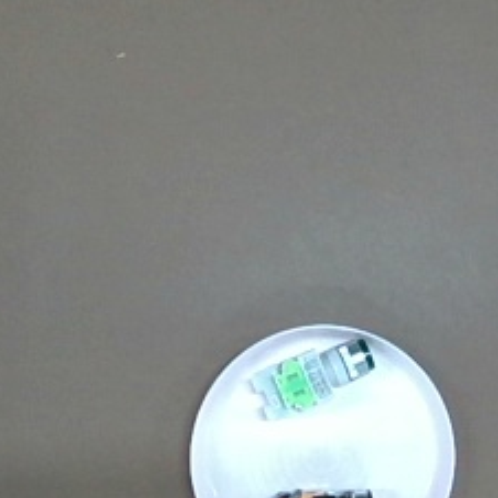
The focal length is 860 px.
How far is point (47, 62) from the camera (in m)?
0.61
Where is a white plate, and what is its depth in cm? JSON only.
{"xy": [410, 446], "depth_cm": 61.3}
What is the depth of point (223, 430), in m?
0.60
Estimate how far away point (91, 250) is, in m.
0.61
